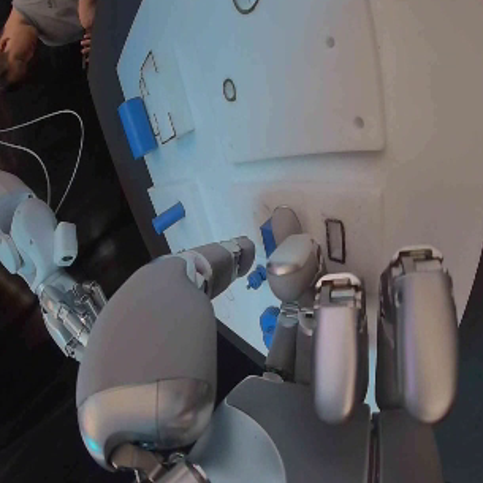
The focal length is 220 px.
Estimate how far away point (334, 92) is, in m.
0.08
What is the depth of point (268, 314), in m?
0.21
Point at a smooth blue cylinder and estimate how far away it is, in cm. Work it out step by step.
Pixel: (135, 124)
Opposite edges: (127, 100), (146, 152)
Size in the image = √((146 - 127)² + (152 - 100)²) = 55 px
Physical size ≈ 5.7 cm
Depth = focal length × physical size / size in the image = 220 × 5.7 / 55 = 22.8 cm
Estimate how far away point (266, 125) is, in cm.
11.7
